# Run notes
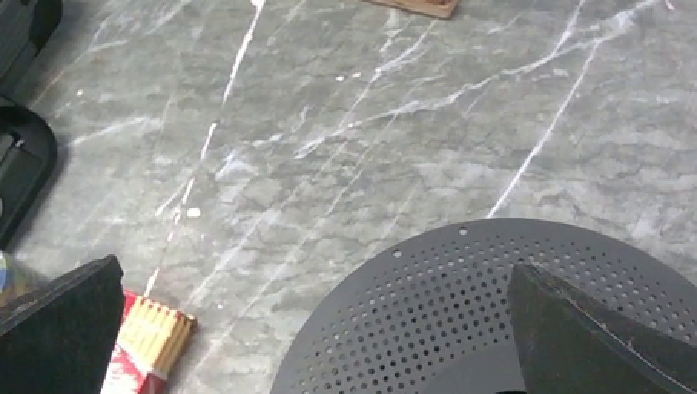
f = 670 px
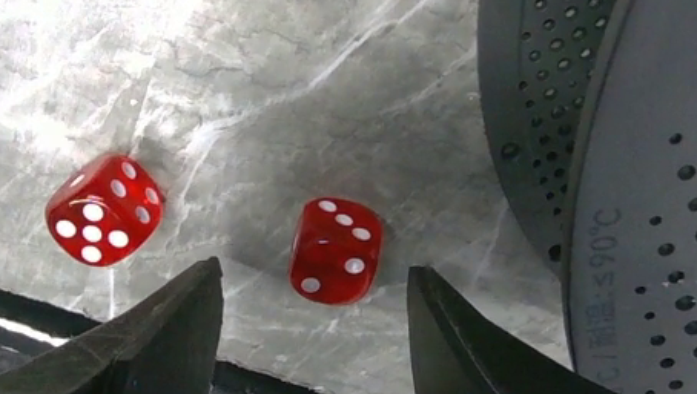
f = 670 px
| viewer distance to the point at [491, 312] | 170 millimeters. |
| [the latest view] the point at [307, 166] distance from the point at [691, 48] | 94 millimeters. |
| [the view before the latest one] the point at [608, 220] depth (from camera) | 353 millimeters. |
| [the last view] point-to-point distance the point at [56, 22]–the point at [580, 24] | 103 millimeters. |
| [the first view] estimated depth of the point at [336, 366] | 268 millimeters. |
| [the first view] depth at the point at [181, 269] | 370 millimeters. |
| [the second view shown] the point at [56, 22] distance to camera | 131 millimeters. |
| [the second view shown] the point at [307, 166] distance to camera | 148 millimeters. |
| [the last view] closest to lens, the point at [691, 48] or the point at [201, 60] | The point at [691, 48]. |
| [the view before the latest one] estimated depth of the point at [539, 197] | 364 millimeters. |
